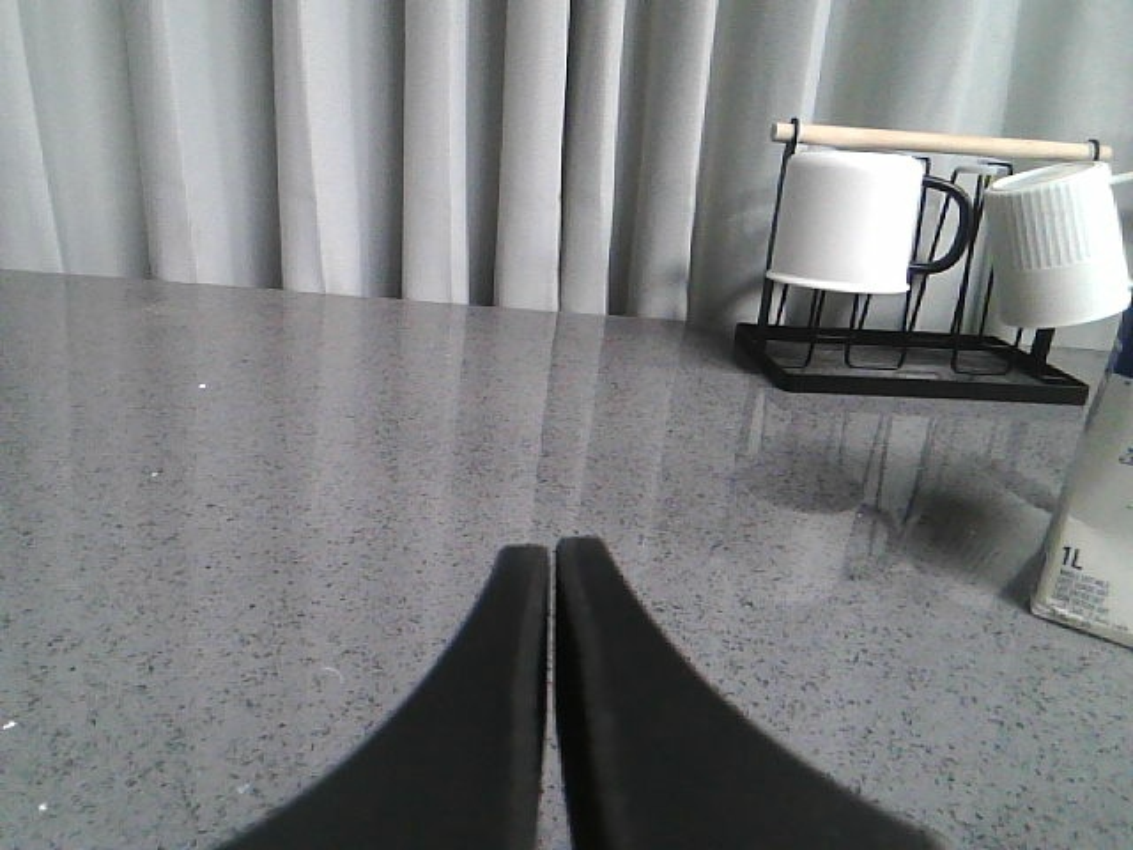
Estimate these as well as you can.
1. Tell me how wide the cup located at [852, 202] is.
Approximately 0.090 m.
